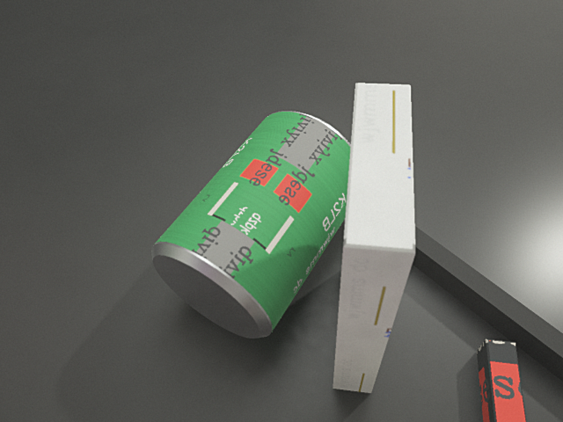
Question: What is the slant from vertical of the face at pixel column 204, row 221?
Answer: Roughly 78°.

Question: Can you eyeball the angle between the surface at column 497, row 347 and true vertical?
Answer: Roughly 90°.

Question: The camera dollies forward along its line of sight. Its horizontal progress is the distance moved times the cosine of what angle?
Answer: Roughly 54°.

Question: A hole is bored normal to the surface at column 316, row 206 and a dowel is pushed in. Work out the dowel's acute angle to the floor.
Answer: Roughly 38°.

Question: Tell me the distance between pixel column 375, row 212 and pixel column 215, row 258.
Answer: Roughly 4 in.

